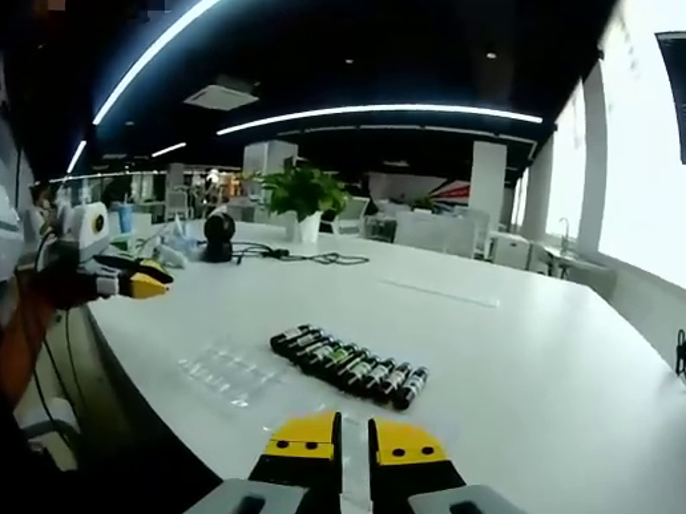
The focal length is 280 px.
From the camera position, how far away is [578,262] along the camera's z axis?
4.602 ft

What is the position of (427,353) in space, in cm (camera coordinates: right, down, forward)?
(11.6, 13.3, 35.8)

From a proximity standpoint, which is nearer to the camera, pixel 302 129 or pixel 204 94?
pixel 204 94

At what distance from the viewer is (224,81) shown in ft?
10.461

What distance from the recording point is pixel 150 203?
4855mm

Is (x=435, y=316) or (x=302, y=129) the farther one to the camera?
(x=302, y=129)

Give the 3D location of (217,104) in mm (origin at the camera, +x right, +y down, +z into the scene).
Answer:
(-2090, -2534, 3791)

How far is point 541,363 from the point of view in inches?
12.67

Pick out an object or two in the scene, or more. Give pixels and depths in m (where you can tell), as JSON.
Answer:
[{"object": "potted plant", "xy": [303, 193], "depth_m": 1.039}, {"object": "clear plastic box tray", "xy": [226, 372]}]

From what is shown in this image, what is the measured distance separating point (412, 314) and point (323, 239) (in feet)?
2.594

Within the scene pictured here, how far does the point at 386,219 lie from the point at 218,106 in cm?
341.2

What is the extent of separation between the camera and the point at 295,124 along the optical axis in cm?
522.7

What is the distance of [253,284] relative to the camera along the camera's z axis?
1.925ft

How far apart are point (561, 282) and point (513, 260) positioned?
2.011 meters

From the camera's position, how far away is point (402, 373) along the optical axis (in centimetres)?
28.6

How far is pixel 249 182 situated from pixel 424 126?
3.542 metres

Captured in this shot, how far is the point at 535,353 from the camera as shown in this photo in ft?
1.149

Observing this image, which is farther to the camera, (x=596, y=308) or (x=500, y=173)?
(x=500, y=173)
